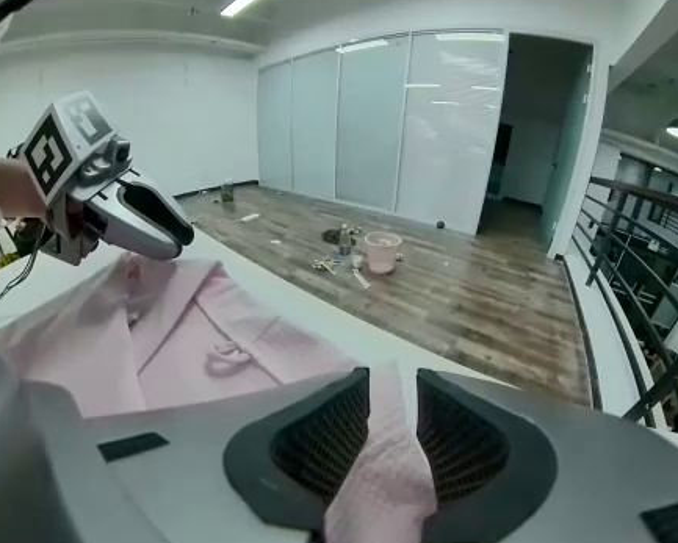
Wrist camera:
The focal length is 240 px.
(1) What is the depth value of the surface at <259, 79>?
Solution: 3769 mm
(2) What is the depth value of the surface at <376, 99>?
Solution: 2528 mm
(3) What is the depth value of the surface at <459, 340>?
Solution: 1103 mm
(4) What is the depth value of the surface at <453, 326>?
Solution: 1200 mm
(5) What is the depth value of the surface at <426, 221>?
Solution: 2773 mm
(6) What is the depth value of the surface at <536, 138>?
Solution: 3267 mm
